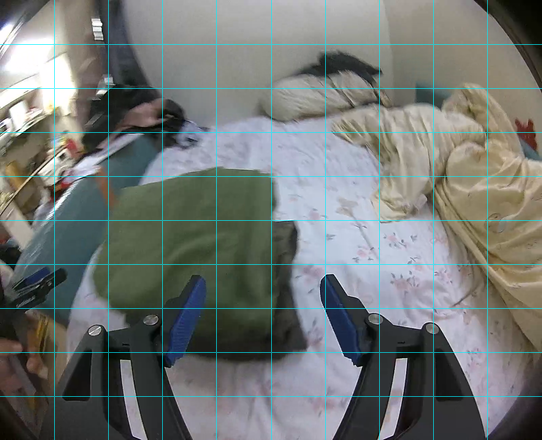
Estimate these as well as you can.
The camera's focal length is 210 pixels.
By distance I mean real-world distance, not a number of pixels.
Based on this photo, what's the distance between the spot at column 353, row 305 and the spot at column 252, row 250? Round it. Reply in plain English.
About 5 in, straight-line.
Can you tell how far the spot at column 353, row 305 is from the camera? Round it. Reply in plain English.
3 in or so.
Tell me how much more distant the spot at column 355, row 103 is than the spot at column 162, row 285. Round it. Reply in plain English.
Roughly 25 in.
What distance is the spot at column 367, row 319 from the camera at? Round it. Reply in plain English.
The camera is 3 in from the spot at column 367, row 319.
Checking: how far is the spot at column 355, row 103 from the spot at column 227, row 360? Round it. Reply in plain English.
Close to 44 in.
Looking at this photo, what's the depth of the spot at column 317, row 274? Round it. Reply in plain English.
It's 13 in away.
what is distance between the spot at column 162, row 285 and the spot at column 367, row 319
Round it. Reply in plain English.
It's about 8 in.
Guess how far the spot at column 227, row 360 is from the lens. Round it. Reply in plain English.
It's about 11 in away.
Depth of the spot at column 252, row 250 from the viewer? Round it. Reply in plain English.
Looks like 8 in.
